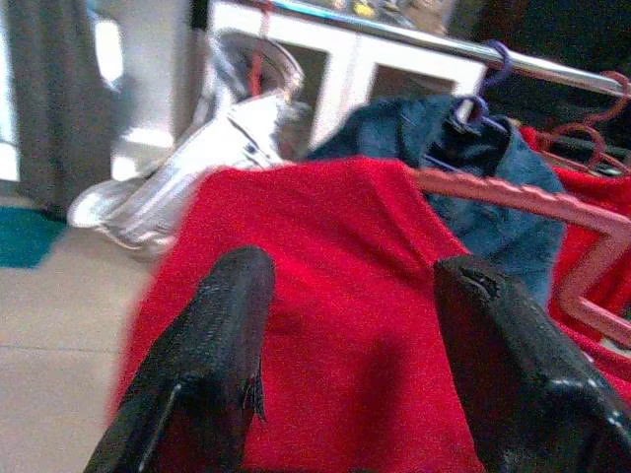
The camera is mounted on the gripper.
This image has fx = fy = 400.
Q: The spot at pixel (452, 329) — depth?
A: Looks like 90 millimeters.
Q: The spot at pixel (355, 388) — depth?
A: Looks like 108 millimeters.
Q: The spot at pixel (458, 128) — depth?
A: Looks like 536 millimeters.
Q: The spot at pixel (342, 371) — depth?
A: Looks like 112 millimeters.
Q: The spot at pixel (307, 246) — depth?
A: Looks like 134 millimeters.
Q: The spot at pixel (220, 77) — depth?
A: Looks like 470 millimeters.
